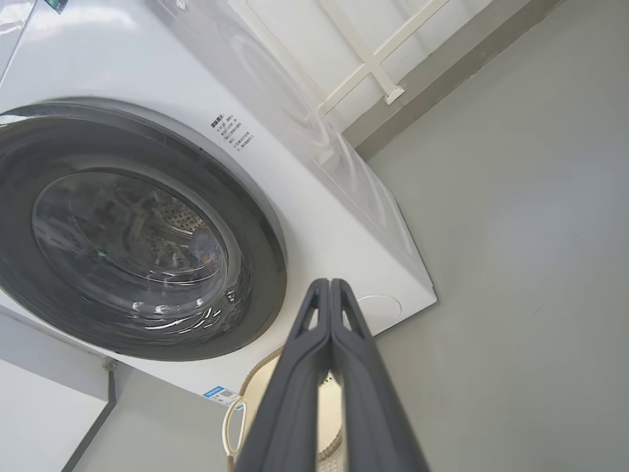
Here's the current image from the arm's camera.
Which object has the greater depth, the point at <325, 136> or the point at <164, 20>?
the point at <325, 136>

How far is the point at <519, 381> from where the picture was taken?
approximately 0.414 metres

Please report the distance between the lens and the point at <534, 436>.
approximately 0.367 metres

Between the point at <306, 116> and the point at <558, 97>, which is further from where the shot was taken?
the point at <558, 97>

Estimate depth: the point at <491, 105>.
approximately 0.855 metres

